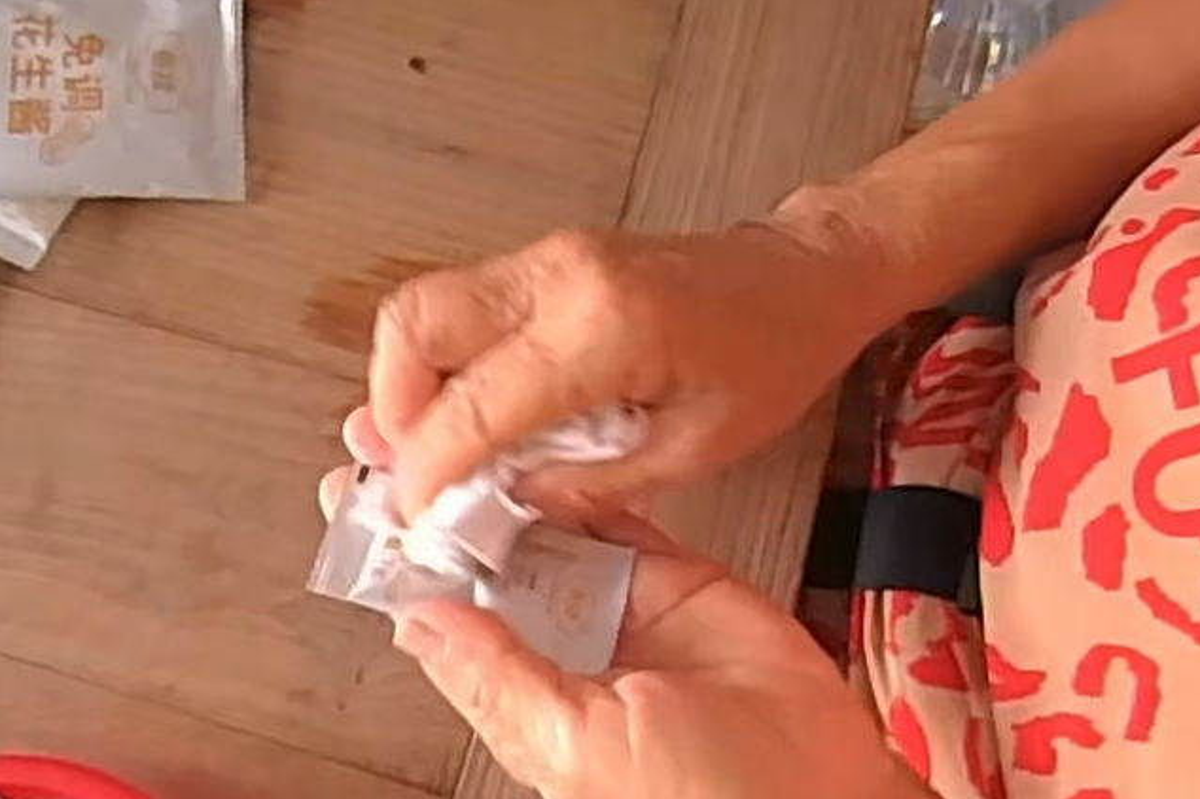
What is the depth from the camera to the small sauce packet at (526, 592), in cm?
32.1
